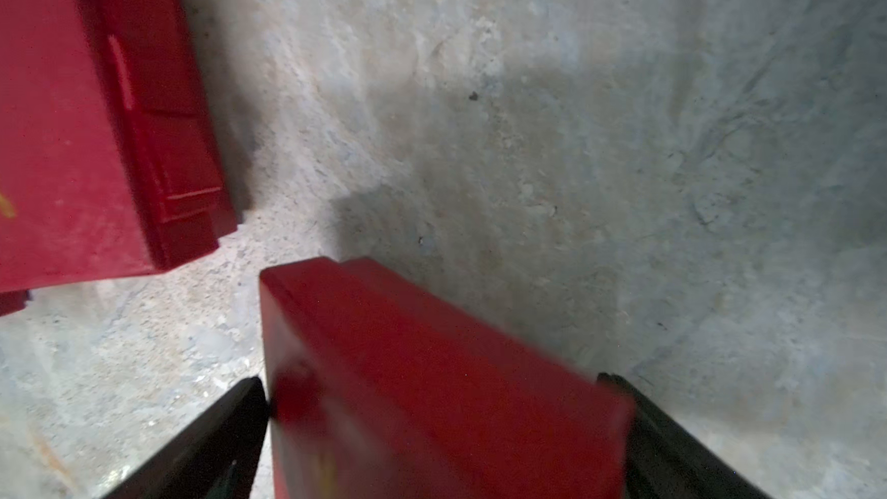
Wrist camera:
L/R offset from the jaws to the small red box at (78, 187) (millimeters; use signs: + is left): 85
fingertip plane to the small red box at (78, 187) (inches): 0.5
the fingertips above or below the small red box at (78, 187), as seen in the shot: below
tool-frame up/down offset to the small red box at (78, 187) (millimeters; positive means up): 54
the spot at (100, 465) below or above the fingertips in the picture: below
